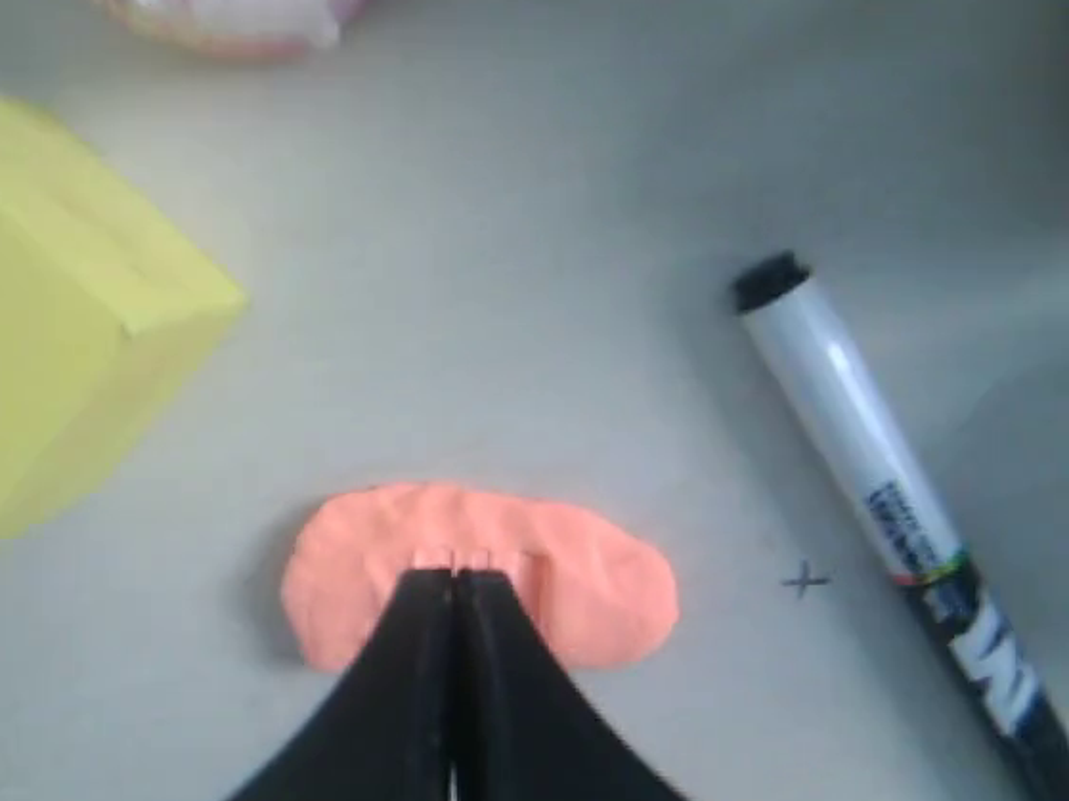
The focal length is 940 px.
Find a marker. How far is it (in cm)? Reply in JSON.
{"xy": [794, 327], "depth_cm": 18.6}
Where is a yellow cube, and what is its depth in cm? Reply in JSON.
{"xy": [29, 308], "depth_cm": 15.1}
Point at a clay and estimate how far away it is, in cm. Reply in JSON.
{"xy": [595, 589], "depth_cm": 20.3}
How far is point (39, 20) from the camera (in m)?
0.200
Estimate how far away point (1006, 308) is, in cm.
19.3
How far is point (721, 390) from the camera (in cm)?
20.2
